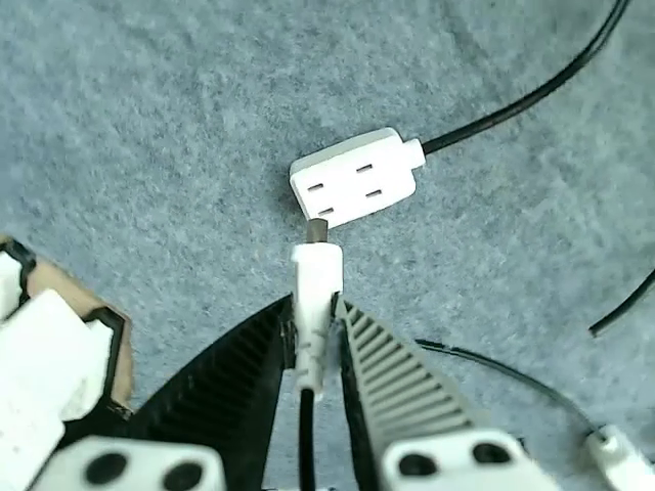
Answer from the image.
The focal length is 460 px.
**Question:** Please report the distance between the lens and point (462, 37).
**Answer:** Around 18.8 centimeters

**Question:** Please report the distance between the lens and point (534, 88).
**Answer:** Around 19.7 centimeters

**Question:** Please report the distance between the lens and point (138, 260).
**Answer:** Around 22.8 centimeters

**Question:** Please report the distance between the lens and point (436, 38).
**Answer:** Around 18.8 centimeters

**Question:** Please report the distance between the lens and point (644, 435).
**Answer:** Around 28.7 centimeters

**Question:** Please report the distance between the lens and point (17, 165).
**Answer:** Around 20.8 centimeters

